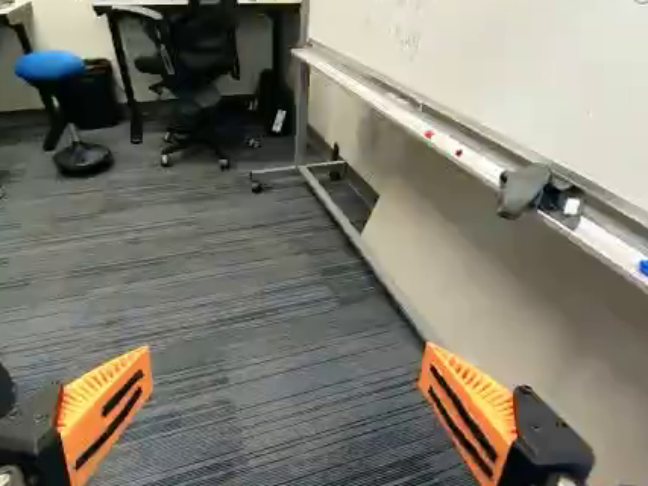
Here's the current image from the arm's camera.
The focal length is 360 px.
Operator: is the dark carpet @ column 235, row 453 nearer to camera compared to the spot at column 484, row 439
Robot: nope
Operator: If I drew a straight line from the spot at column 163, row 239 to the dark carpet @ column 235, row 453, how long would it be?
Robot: 1.03 meters
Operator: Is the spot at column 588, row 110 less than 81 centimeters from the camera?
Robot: yep
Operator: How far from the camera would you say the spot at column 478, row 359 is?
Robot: 1.08 meters
